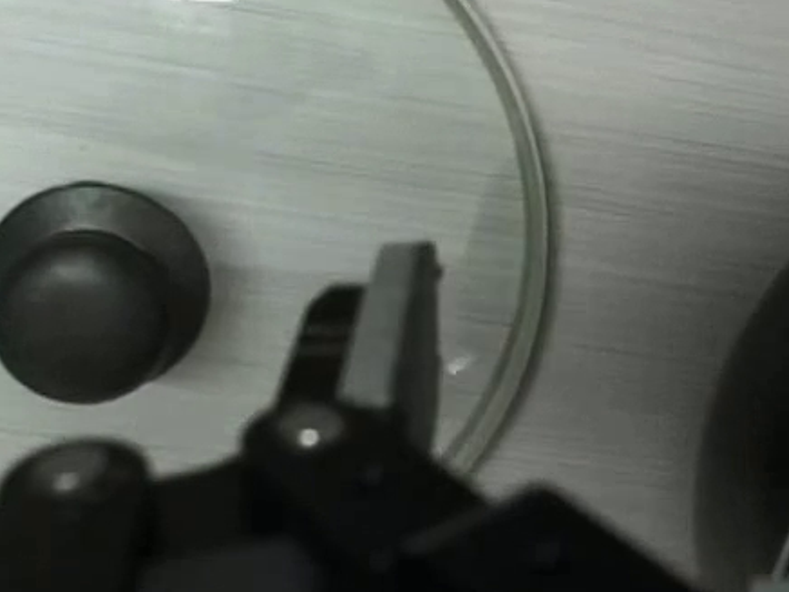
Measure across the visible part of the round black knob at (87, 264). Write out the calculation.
True size ≈ 5.5 cm
Opposite edges: (65, 186), (124, 393)
Size in the image = √((124 - 65)² + (393 - 186)²) = 215 px
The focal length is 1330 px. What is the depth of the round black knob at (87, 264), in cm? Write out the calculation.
Depth = focal length × true size / size in the image = 1330 × 5.5 / 215 = 34.0 cm
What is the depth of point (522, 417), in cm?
41.1
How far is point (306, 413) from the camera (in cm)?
11.5
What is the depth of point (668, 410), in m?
0.412
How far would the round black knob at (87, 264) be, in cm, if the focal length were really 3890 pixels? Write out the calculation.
Depth = focal length × true size / size in the image = 3890 × 5.5 / 215 = 99.5 cm
